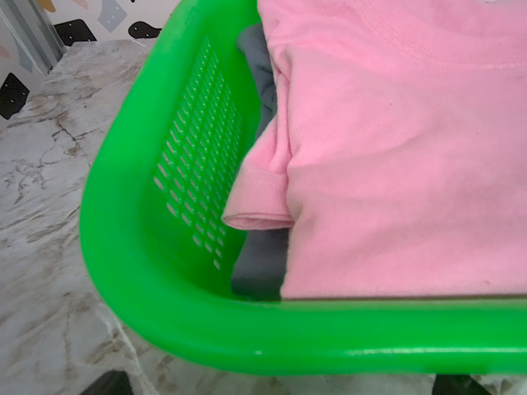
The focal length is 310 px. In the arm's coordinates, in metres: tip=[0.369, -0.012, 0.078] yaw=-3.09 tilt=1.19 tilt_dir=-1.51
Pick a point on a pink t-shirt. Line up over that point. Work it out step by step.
Pink t-shirt: at (490, 148)
Where the gripper would land: (285, 380)
Gap right in the image ≈ 0.091 m
Gap up in the image ≈ 0.082 m
Image right, in the arm's axes = (cos(yaw), sin(yaw)) = (cos(-3.09), sin(-3.09)) = (-0.999, -0.052)
Image up, in the arm's axes = (-sin(yaw), cos(yaw)) = (0.052, -0.999)
Move = gap right · image right + gap up · image up = 0.091 · (-0.999, -0.052) + 0.082 · (0.052, -0.999) = (-0.087, -0.087) m
New position = tip + move = (0.369, -0.012) + (-0.087, -0.087) = (0.282, -0.099) m
Length of the move = √((-0.087)² + (-0.087)²) = 0.123 m
Lined up before moving (within 0.02 m)? 0.123 ≥ 0.02, so no
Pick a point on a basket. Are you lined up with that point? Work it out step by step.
Basket: at (180, 236)
Where the gripper would land: (285, 380)
Gap right in the image ≈ -0.047 m
Gap up in the image ≈ 0.058 m
Image right, in the arm's axes = (cos(yaw), sin(yaw)) = (cos(-3.09), sin(-3.09)) = (-0.999, -0.052)
Image up, in the arm's axes = (-sin(yaw), cos(yaw)) = (0.052, -0.999)
Move = gap right · image right + gap up · image up = -0.047 · (-0.999, -0.052) + 0.058 · (0.052, -0.999) = (0.050, -0.055) m
New position = tip + move = (0.369, -0.012) + (0.050, -0.055) = (0.419, -0.067) m
Length of the move = √(0.050² + (-0.055)²) = 0.074 m
Lined up (within 0.02 m)? 0.074 ≥ 0.02, so no
